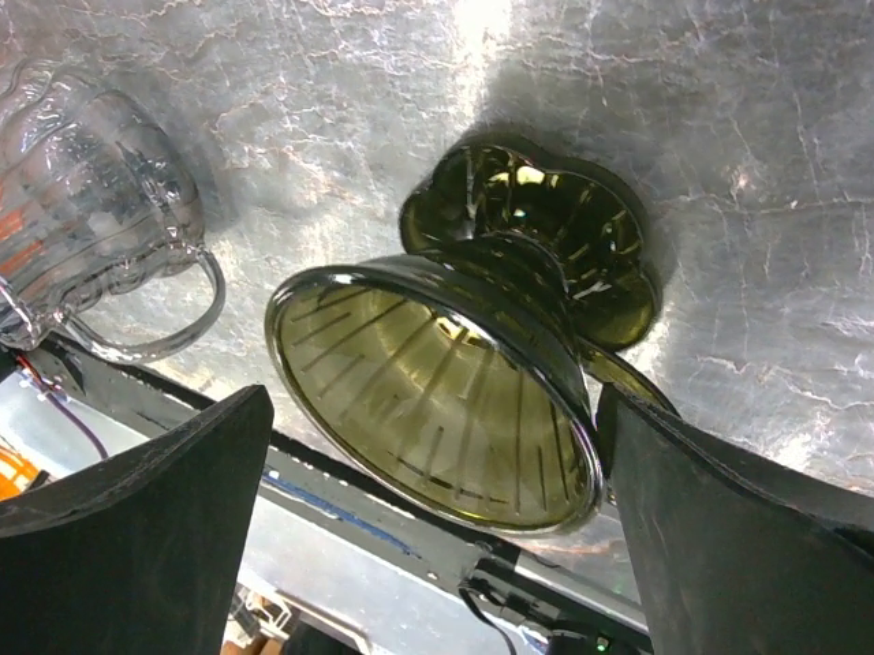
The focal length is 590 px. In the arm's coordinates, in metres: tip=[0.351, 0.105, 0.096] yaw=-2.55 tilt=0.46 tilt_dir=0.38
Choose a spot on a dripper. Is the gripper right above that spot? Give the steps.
Dripper: pixel (451, 382)
Where the gripper would land: (525, 245)
Gap right in the image ≈ -0.006 m
Gap up in the image ≈ -0.026 m
Image right, in the arm's axes = (cos(yaw), sin(yaw)) = (cos(-2.55), sin(-2.55)) = (-0.830, -0.558)
Image up, in the arm's axes = (-sin(yaw), cos(yaw)) = (0.558, -0.830)
Move = gap right * image right + gap up * image up = -0.006 * (-0.830, -0.558) + (-0.026) * (0.558, -0.830) = (-0.010, 0.025) m
Goal = tip + move = (0.351, 0.105) + (-0.010, 0.025) = (0.341, 0.130) m
Distance to move = sqrt((-0.010)^2 + 0.025^2) = 0.027 m
Lined up (within 0.02 m)? 0.027 >= 0.02, so no
